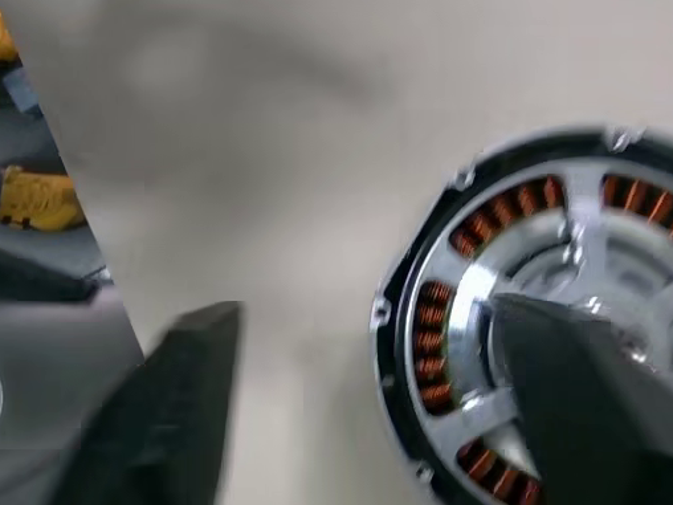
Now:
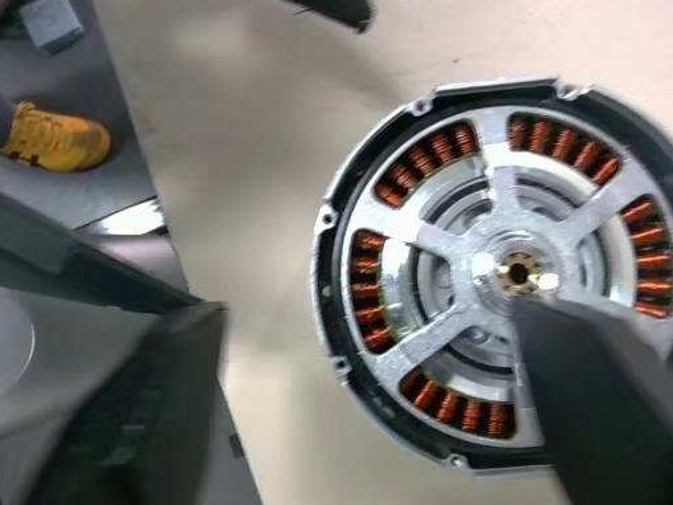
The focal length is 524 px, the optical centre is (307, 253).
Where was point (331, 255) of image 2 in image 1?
moved
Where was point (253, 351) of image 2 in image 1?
hidden
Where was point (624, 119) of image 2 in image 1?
moved
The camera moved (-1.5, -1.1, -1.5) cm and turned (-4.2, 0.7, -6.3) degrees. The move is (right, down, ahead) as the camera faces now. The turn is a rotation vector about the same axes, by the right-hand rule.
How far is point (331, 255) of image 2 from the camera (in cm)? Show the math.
In image 1: it moved, so can't triangulate
Depth ≈ 11.8 cm
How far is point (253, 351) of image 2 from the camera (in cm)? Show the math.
In image 1: hidden, so can't triangulate
Depth ≈ 16.8 cm
